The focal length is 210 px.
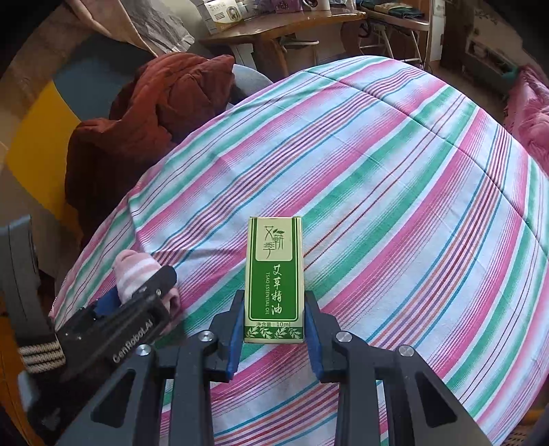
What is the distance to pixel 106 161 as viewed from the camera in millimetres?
299

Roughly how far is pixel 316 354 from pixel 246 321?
44mm

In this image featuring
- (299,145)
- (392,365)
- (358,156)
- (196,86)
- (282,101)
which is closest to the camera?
(392,365)

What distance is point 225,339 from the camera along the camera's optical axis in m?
0.076

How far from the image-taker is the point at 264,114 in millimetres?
234

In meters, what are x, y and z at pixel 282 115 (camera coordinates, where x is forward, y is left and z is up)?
(0.225, -0.011, 0.153)

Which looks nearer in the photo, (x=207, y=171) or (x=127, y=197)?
(x=207, y=171)

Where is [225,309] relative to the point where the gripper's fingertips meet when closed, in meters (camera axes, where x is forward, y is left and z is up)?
(0.034, 0.040, -0.020)

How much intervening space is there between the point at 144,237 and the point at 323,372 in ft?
0.751

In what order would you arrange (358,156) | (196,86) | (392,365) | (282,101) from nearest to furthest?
(392,365)
(358,156)
(282,101)
(196,86)

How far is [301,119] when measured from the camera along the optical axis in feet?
0.706

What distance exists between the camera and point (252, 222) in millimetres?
129

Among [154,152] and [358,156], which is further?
[154,152]

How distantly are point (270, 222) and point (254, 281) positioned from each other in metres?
0.037

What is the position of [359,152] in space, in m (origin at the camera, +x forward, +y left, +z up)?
(0.181, -0.084, 0.086)

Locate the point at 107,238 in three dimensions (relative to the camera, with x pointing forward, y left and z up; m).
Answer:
(0.238, 0.243, 0.002)

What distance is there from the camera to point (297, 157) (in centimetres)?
19.6

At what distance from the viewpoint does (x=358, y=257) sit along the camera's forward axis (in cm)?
15.0

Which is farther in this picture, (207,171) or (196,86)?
(196,86)

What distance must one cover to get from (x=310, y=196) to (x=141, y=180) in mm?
243

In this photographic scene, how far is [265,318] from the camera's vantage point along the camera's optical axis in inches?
4.13

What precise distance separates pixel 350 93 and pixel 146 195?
0.300 meters

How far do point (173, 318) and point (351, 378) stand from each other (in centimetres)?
17.0

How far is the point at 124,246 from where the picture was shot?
22.0cm

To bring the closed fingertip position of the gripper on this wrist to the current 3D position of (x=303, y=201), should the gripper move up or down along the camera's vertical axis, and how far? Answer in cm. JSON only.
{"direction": "up", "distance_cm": 6.9}

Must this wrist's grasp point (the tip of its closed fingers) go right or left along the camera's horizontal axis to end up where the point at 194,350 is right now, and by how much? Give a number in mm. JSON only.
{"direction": "left", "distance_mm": 31}

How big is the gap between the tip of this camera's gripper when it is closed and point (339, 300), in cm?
4.9
